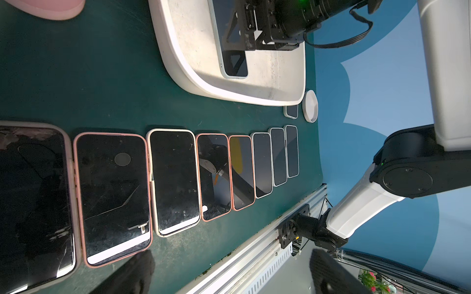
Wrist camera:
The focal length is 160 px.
To point right at the top phone at column 233, row 61, the image-frame shift for the gripper is up.
The remaining forward travel before the fingers are even with the pink phone at column 216, row 204 is 0.179 metres.
In this image, the pink phone at column 216, row 204 sits on the gripper's left.
The approach-axis offset between the TCP and the top phone at column 233, row 61 is 0.316 metres.
